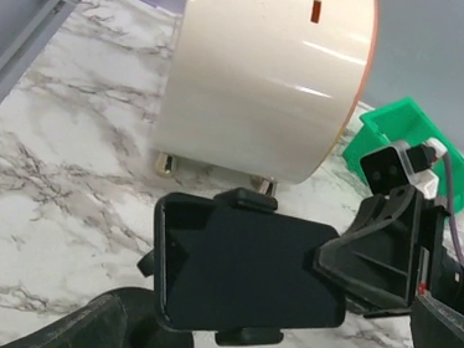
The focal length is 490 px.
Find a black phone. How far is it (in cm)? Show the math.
Location: (231, 265)
Endpoints: (249, 209), (249, 327)
Apparent span = 327 - 209 = 118 px
Real span ≈ 6.8 cm
Depth = focal length · real span / apparent span = 490 · 6.8 / 118 = 28.2 cm
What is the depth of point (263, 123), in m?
0.453
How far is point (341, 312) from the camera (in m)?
0.334
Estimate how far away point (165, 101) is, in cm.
43.2
